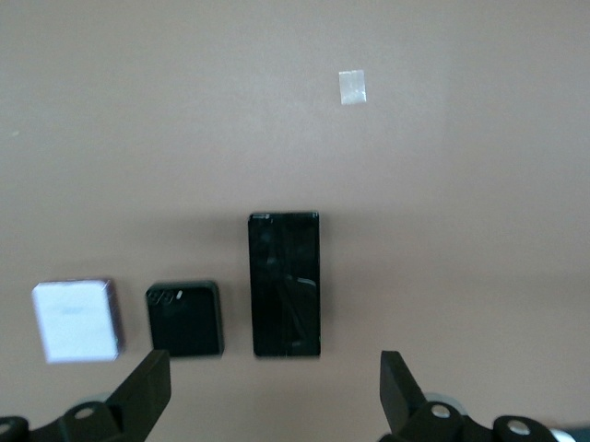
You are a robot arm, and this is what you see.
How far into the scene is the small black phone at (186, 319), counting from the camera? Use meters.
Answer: Roughly 0.374 meters.
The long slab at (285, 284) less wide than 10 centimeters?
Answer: yes
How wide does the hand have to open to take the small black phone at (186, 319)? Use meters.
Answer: Approximately 0.075 meters.
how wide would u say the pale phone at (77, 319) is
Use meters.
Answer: My estimate is 0.082 meters.
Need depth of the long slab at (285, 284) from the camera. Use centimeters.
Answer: I'd say 35.9 centimeters.
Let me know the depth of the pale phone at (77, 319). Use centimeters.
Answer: 37.1 centimeters.
